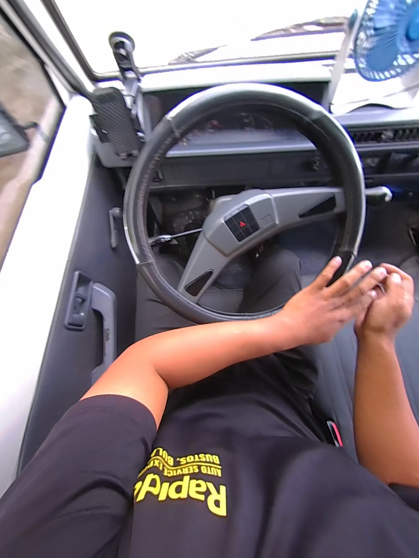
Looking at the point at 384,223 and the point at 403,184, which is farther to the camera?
the point at 384,223

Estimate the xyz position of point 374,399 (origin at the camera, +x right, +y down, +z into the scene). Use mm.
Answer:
(276, 199, 335)

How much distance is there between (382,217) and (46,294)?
1.374 metres

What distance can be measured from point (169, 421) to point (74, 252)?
0.356 meters

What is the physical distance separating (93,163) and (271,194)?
1.371 ft

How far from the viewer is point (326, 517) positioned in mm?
178

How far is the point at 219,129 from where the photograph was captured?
47.2cm

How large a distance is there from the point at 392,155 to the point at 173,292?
0.644 m

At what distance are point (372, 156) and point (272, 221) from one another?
0.410m

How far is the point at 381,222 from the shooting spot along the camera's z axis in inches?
39.41

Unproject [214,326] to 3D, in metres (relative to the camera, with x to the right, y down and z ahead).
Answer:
(0.010, 0.072, 0.314)

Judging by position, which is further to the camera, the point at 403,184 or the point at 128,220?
the point at 403,184

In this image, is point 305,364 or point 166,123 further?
point 305,364

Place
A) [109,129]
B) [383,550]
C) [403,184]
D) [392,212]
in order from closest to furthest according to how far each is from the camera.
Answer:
1. [383,550]
2. [109,129]
3. [403,184]
4. [392,212]

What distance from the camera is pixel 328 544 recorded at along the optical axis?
0.161 metres

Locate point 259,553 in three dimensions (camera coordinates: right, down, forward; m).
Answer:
(0.037, 0.198, 0.150)

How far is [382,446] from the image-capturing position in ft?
1.042

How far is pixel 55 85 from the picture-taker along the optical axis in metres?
0.406

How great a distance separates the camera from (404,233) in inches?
39.51

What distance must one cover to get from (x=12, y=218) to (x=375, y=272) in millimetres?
599

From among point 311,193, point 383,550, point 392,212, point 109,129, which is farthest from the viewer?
point 392,212

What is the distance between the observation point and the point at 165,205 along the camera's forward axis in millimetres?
1046

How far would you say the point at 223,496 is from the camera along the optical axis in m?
0.177
